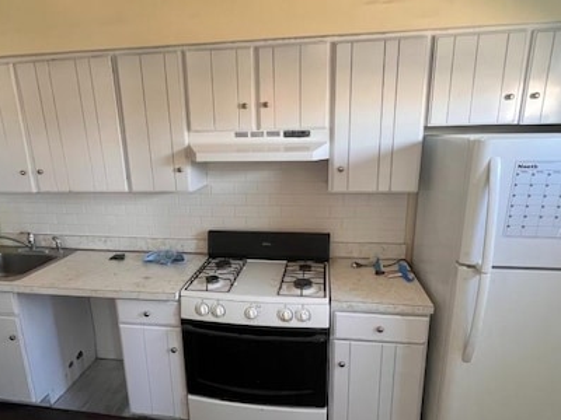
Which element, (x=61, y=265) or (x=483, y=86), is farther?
(x=61, y=265)

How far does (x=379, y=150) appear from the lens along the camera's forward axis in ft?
6.18

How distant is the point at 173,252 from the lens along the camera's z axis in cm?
230

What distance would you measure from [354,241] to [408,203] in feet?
1.29

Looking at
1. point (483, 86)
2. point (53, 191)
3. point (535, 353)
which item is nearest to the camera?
point (535, 353)

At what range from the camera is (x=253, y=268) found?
2.13m

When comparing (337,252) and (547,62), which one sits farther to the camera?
(337,252)

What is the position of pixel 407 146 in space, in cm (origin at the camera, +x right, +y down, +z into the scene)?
(63, -32, 187)

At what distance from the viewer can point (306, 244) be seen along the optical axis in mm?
2235

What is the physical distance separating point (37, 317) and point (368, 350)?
1.95 meters

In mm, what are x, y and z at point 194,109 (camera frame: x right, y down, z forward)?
(-475, -539, 1925)

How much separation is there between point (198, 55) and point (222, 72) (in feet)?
0.50

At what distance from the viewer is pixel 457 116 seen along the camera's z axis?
5.99ft

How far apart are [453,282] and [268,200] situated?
1.16 m

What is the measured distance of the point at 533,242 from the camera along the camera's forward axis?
1.42 m

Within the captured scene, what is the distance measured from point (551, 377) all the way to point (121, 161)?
233cm

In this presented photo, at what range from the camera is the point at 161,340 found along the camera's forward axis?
184cm

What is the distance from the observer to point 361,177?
1919 mm

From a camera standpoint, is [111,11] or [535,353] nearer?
[535,353]

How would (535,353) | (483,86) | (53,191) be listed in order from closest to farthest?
(535,353), (483,86), (53,191)

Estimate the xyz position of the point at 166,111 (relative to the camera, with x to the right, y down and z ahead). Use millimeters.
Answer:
(-636, -540, 1946)

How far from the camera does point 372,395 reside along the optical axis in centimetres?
179

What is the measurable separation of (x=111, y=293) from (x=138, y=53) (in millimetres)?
1291
